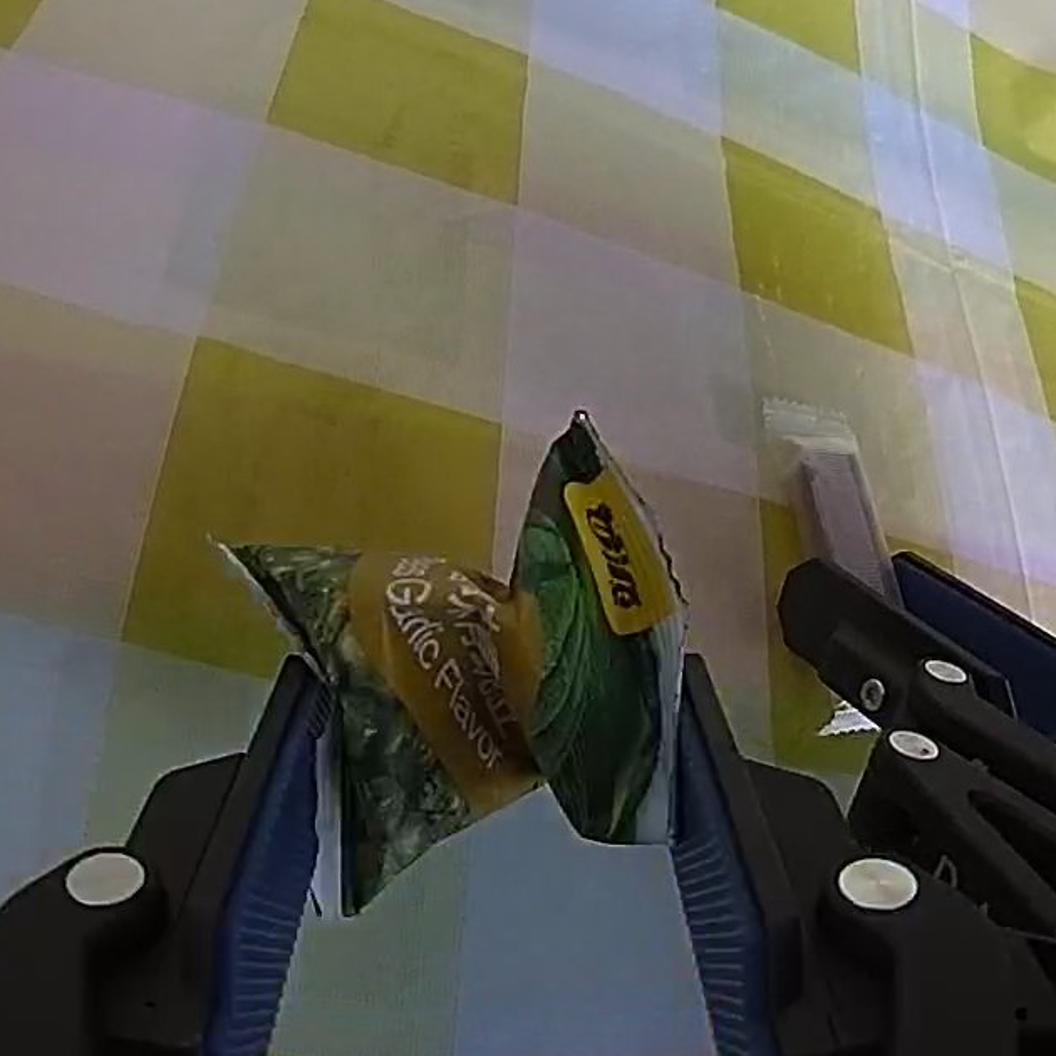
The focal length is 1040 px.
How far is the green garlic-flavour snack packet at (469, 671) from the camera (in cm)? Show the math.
Physical size ≈ 3.8 cm
Endpoints: (337, 710), (682, 610)
Apparent size = √((682 − 337)² + (710 − 610)²) = 359 px
Distance = focal length × physical size ÷ apparent size = 1040 × 3.8 ÷ 359 = 11.0 cm
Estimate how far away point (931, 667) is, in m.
0.14
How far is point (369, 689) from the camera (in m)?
0.11
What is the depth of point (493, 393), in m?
0.19
